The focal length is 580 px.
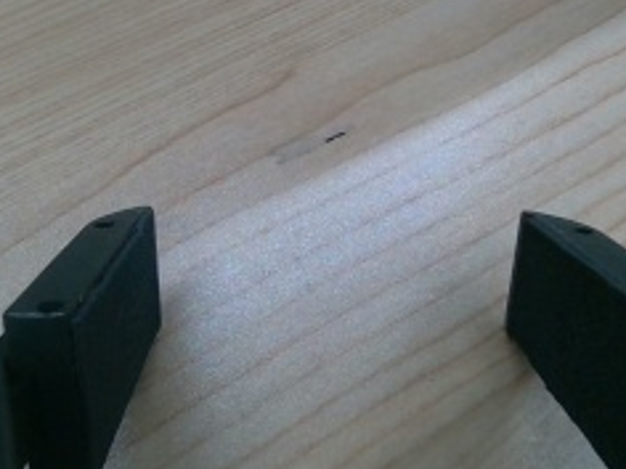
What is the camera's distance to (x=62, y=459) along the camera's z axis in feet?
0.215

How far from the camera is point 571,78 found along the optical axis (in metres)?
0.140

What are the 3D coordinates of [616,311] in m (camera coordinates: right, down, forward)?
(0.036, 0.009, 0.071)

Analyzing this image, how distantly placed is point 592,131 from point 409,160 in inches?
1.71

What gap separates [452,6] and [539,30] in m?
0.023

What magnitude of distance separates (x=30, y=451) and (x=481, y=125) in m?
0.109

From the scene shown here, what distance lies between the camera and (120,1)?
0.470 ft

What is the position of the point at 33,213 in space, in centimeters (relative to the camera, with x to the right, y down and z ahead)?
(-5.7, -0.4, 11.3)

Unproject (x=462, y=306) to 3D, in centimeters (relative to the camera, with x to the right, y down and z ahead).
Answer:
(2.8, 1.3, 11.1)

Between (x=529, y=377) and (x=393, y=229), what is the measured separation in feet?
0.120

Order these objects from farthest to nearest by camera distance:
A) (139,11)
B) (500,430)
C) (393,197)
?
(139,11) > (393,197) > (500,430)

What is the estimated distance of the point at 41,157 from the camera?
12.0 centimetres

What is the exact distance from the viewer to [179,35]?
0.139m

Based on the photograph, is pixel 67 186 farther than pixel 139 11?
No

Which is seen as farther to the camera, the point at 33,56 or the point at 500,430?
the point at 33,56

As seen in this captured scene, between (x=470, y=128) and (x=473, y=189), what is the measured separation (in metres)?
0.016

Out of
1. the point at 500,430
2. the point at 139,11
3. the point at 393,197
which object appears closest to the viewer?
the point at 500,430

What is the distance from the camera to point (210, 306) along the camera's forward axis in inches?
4.22

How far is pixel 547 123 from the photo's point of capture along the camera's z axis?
133 mm

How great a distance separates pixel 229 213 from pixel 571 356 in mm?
67

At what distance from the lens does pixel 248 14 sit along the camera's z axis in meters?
0.144

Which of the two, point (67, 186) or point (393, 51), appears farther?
point (393, 51)

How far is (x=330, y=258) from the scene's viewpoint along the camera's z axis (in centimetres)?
11.4
